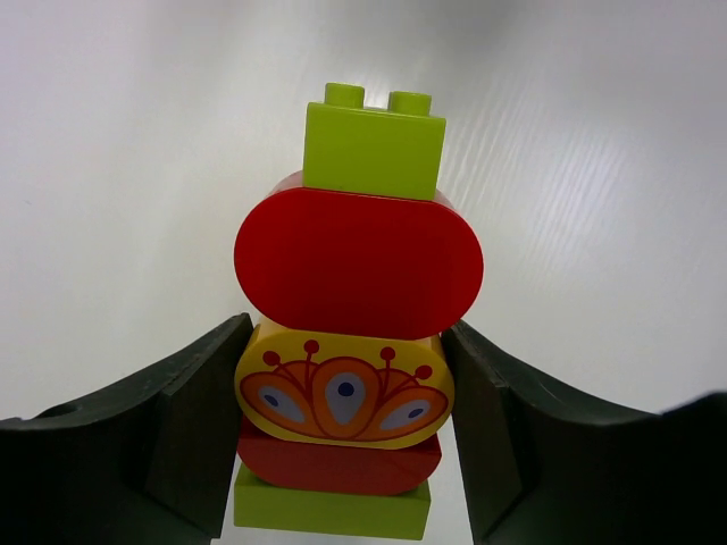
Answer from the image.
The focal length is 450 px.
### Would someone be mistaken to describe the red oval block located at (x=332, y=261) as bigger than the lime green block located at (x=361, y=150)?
No.

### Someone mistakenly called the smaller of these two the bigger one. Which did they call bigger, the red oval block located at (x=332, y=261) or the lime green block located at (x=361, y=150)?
The lime green block.

